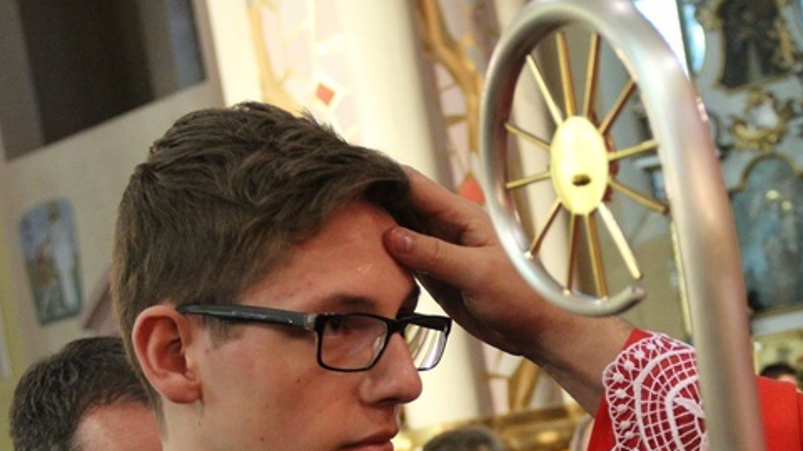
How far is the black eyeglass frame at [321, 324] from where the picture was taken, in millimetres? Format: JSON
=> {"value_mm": 1350}
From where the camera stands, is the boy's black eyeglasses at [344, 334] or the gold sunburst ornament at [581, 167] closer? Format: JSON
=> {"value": "gold sunburst ornament"}
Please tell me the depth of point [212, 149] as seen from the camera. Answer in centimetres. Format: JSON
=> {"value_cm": 138.3}
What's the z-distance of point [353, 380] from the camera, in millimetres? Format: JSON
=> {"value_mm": 1363}
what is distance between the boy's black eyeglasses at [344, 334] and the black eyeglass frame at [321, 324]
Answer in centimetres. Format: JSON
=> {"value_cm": 2.1}
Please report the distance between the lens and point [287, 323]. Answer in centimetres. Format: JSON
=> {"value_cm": 135.2}
